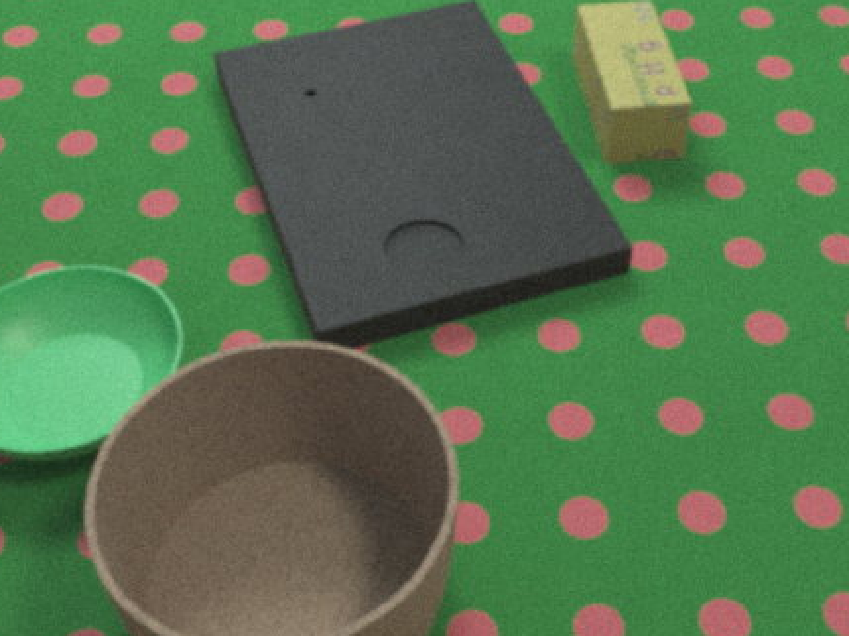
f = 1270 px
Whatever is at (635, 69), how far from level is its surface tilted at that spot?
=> 0 degrees
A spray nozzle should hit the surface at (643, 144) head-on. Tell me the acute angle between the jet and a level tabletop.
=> 0 degrees
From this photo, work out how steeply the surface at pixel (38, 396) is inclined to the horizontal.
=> 0 degrees
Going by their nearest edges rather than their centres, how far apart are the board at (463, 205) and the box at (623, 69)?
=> 0.8 in
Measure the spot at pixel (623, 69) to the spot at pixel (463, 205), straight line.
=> 4.6 in
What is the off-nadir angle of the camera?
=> 41 degrees
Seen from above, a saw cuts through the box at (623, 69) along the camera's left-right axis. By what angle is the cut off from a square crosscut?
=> 5 degrees
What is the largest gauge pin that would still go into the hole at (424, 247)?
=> 1.5 in
